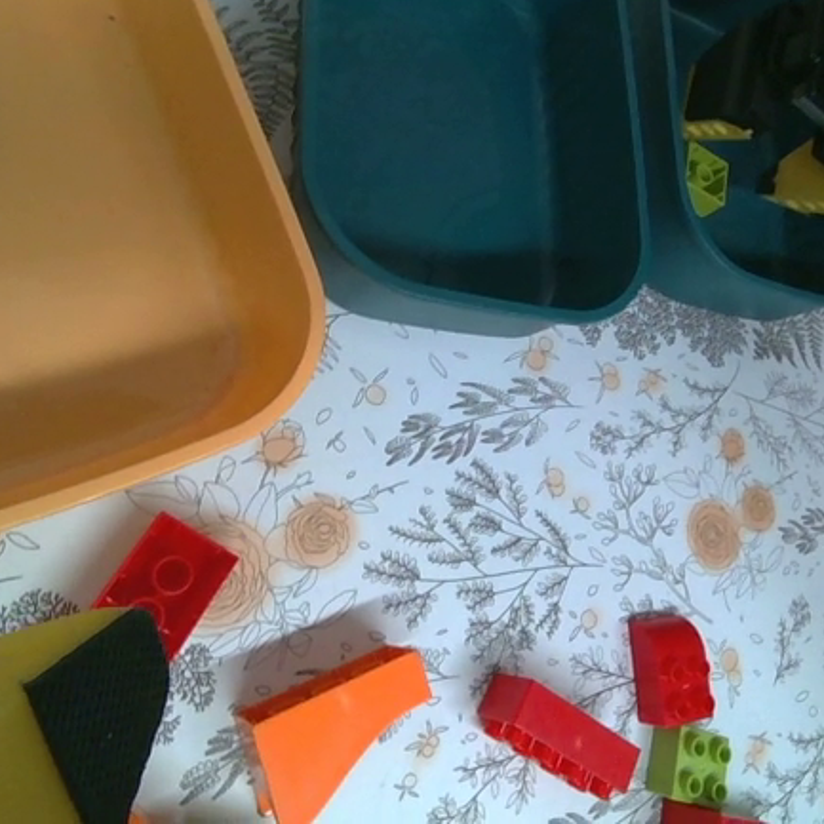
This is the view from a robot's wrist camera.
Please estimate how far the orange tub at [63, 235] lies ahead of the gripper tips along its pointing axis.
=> 20.2 centimetres
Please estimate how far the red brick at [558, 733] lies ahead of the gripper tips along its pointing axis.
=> 13.5 centimetres
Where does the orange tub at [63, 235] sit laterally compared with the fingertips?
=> left by 17.0 centimetres
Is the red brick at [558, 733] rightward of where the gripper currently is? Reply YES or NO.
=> YES
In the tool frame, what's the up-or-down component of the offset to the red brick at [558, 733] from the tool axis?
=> down by 19.1 centimetres
